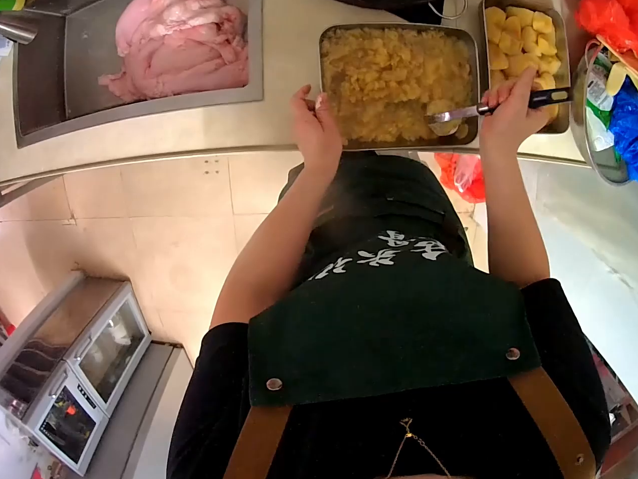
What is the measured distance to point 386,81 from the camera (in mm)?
424

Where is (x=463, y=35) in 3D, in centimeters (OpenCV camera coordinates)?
(23.5, -33.1, 38.0)

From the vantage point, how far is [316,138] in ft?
1.351

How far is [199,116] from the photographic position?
0.470m

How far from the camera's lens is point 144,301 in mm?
1606

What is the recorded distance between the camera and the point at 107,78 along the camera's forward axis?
1.852 ft

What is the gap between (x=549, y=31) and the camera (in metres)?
0.348

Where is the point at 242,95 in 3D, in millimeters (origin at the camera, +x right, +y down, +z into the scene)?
(-129, -235, 457)

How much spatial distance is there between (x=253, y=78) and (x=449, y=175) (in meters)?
0.860

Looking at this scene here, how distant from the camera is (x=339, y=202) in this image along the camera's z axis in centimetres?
49.7

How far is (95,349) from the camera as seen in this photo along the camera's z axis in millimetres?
1332

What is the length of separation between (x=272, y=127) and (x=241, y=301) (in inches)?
11.71

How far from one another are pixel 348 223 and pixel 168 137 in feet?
1.151

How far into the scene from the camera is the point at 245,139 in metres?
0.492

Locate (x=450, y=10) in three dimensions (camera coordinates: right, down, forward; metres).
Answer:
(0.222, -0.387, 0.380)
